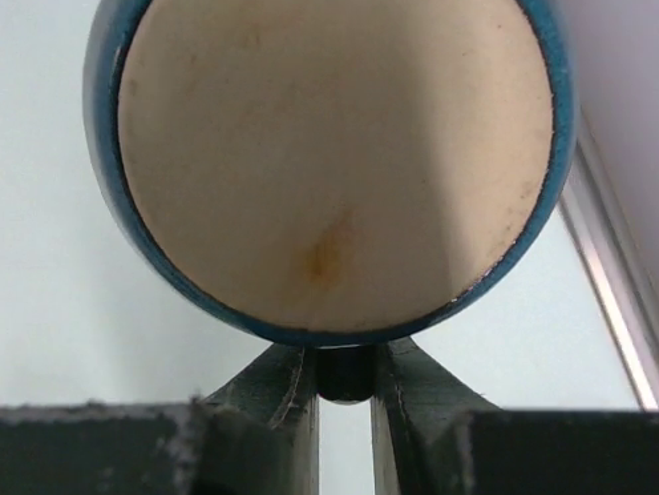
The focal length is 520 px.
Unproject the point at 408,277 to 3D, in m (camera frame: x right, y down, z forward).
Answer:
(0.014, 0.005, 0.091)

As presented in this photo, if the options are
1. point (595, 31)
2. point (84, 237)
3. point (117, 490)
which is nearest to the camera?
point (117, 490)

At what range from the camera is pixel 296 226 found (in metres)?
0.09

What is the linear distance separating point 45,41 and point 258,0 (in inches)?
15.76

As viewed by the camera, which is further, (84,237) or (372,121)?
(84,237)

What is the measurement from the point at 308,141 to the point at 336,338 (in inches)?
1.44

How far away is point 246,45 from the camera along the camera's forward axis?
0.249 feet

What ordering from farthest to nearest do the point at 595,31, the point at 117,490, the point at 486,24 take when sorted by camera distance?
the point at 595,31, the point at 486,24, the point at 117,490

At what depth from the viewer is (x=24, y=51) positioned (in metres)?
0.40

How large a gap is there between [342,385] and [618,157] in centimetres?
32.9

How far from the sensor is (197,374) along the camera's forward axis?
367 millimetres

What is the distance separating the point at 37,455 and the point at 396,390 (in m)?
0.06

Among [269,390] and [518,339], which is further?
[518,339]

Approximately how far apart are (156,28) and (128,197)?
2.6cm

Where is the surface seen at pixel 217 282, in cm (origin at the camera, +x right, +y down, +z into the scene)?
(-1.9, 0.6, 9.1)

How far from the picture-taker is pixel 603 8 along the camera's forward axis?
317 millimetres

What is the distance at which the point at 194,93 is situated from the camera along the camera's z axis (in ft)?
0.26

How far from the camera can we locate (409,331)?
0.10m

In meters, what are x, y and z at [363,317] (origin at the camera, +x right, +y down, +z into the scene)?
(0.006, 0.013, 0.094)

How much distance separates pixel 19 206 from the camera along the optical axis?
38.8 cm

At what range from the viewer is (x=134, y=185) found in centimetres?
8.4

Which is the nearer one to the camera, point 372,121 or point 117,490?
point 117,490

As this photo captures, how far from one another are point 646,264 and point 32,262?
442 millimetres
